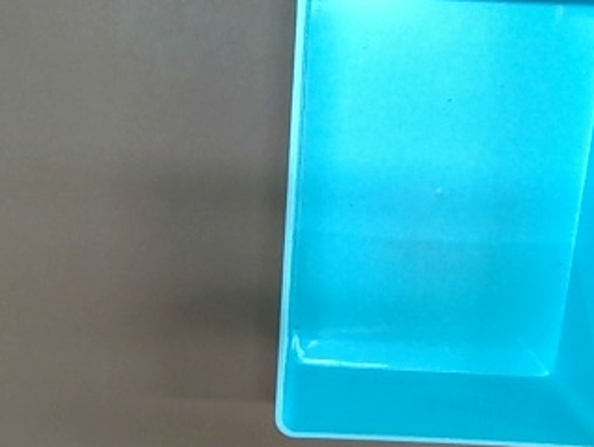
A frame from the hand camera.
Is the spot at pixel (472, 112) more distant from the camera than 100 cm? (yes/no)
no

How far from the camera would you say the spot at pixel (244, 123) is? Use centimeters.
Maybe 55.1 cm.

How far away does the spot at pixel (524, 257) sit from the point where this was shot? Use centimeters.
Estimated at 58.1 cm.

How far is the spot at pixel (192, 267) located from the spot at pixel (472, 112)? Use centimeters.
approx 24.8 cm

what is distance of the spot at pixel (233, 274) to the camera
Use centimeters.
The spot at pixel (233, 274) sits about 57.8 cm away.

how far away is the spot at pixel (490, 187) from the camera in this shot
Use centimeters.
Looks like 56.8 cm.

